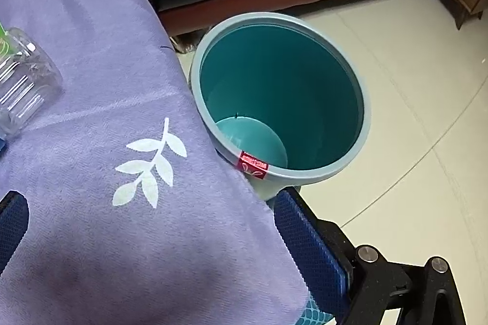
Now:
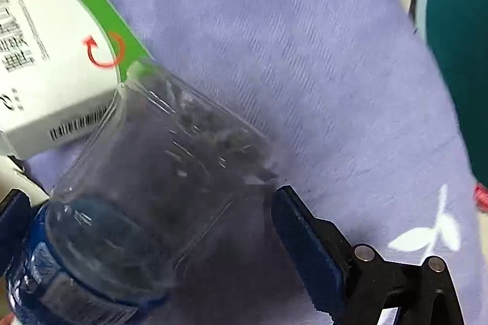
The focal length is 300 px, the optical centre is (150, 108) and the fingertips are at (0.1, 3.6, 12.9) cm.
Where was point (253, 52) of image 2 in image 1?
[64, 56]
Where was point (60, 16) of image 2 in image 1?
out of view
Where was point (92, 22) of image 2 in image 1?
out of view
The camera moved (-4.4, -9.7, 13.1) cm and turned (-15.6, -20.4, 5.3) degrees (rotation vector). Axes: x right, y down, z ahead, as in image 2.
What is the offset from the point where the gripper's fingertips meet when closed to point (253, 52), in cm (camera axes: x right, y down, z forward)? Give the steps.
Match in image 1: (64, 56)
Lens distortion: too large to triangulate
Estimated depth ≈ 13.8 cm
Right of the camera ≈ 5.0 cm
Down from the camera ≈ -2.8 cm
From the fingertips = (right, down, depth) − fingertips = (5.0, -2.8, 13.8) − (0.1, 3.6, 12.9) = (4.9, -6.4, 0.9) cm
Between the fingers? no
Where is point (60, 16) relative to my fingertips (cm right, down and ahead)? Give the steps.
Match in image 1: out of view, so can't triangulate
Estimated depth ≈ 13.4 cm
Right of the camera ≈ -4.3 cm
Down from the camera ≈ -4.4 cm
From the fingertips = (right, down, depth) − fingertips = (-4.3, -4.4, 13.4) − (0.1, 3.6, 12.9) = (-4.4, -8.0, 0.5) cm
Between the fingers? no
